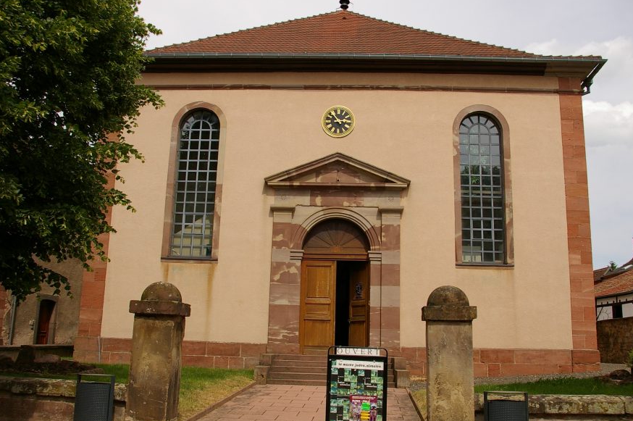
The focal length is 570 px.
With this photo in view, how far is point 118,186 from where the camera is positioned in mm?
14869

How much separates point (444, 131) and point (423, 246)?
3054 millimetres

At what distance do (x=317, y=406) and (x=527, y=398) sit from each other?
4.13m

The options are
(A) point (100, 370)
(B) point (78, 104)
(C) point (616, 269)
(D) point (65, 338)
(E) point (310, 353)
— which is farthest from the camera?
(C) point (616, 269)

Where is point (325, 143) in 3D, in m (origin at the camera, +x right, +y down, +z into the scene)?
(0.23, -1.73, 14.72)

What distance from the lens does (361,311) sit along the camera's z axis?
14.0m

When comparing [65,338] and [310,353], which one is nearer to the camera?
[310,353]

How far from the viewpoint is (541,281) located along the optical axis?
44.9 feet

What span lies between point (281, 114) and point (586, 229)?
812cm

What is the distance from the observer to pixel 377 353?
19.7 feet

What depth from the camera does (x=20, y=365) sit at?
1024cm

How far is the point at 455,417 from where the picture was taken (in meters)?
6.31

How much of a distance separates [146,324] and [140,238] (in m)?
7.95

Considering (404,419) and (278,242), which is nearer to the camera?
(404,419)

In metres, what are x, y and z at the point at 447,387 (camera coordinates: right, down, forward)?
(1.46, 1.97, 6.34)

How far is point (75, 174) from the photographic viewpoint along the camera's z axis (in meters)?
7.98

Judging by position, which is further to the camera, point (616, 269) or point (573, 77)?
point (616, 269)

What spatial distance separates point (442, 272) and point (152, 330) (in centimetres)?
851

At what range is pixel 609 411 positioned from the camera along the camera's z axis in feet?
21.0

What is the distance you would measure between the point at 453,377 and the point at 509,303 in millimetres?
7857

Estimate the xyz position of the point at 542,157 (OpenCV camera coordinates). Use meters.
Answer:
(5.73, -1.34, 14.48)

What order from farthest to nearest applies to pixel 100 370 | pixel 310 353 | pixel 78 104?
pixel 310 353, pixel 100 370, pixel 78 104

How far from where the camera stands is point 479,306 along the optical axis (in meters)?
13.5
